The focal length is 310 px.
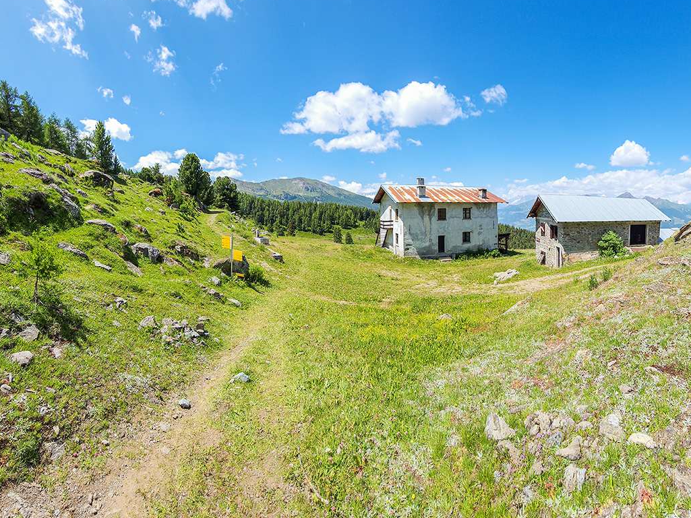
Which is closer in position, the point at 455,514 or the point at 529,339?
the point at 455,514

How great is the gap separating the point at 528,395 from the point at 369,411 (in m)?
3.98

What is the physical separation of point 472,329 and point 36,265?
14.6 metres

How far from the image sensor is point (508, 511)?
15.6ft

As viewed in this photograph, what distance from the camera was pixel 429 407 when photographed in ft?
25.4

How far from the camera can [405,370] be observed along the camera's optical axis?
9898 mm

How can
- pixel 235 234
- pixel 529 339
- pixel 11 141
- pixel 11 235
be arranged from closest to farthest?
pixel 529 339, pixel 11 235, pixel 11 141, pixel 235 234

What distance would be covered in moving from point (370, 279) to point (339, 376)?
54.5ft

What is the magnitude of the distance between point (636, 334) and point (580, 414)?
153 inches

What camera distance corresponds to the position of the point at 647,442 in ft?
15.8

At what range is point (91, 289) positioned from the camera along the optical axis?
11.8m

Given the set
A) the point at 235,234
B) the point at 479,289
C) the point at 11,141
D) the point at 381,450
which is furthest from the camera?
the point at 235,234

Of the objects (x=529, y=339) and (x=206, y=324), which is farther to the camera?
(x=206, y=324)

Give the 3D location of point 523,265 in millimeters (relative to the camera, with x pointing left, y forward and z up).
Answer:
(-17724, 28657, -672)

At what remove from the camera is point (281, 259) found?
29.7 m

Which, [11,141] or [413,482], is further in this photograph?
[11,141]

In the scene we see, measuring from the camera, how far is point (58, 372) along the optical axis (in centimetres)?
789

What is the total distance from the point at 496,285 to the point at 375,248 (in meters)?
22.8

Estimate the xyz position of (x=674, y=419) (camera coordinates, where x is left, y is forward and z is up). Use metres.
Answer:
(-6.02, 5.00, -2.93)

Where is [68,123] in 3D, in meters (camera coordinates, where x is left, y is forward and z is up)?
(65.00, 82.28, 32.21)

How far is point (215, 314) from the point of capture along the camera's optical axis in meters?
14.3

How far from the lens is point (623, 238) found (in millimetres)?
26627

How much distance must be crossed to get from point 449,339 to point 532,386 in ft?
14.0
